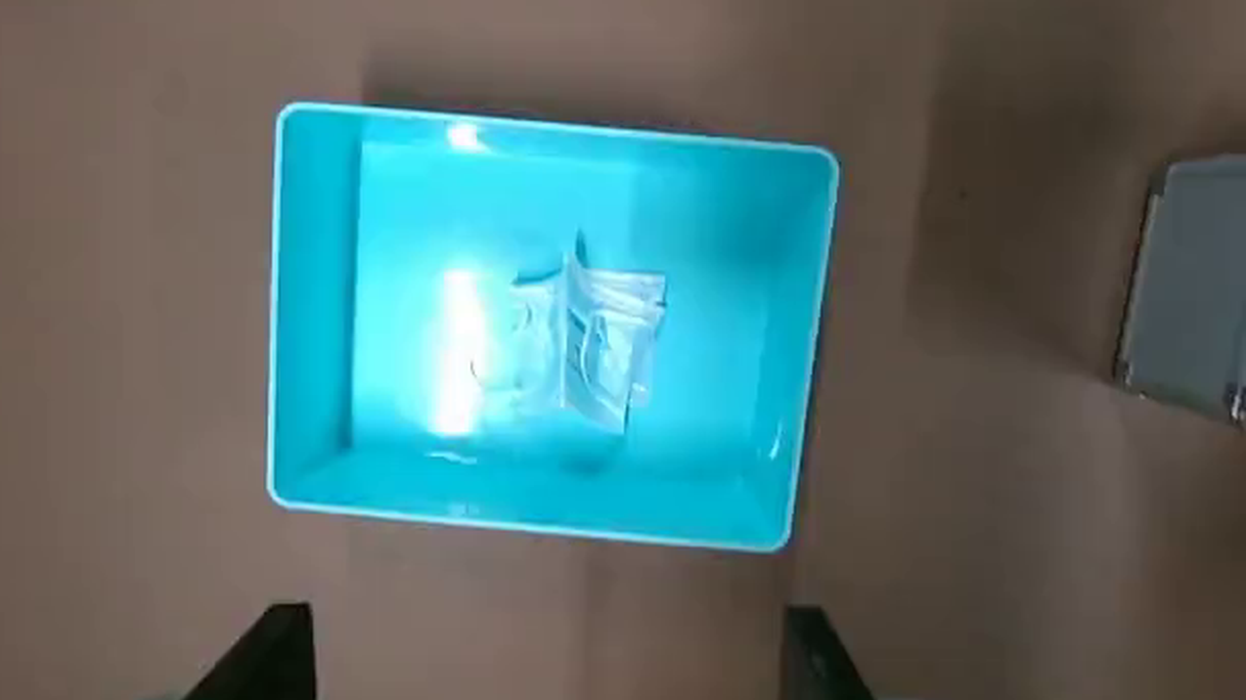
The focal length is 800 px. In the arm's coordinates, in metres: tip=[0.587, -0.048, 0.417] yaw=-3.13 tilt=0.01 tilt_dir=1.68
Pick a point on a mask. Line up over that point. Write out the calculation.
Mask: at (569, 338)
Spot straight below the gripper: (592, 353)
Error right in the image ≈ -0.016 m
Error up in the image ≈ 0.011 m
Image right, in the arm's axes = (cos(yaw), sin(yaw)) = (cos(-3.13), sin(-3.13)) = (-1.000, -0.012)
Image up, in the arm's axes = (-sin(yaw), cos(yaw)) = (0.012, -1.000)
Move = error right × image right + error up × image up = -0.016 × (-1.000, -0.012) + 0.011 × (0.012, -1.000) = (0.016, -0.011) m
Goal = tip + move = (0.587, -0.048) + (0.016, -0.011) = (0.603, -0.059) m
Length of the move = √(0.016² + (-0.011)²) = 0.019 m
Lined up before moving (within 0.02 m)? 0.019 < 0.02, so yes
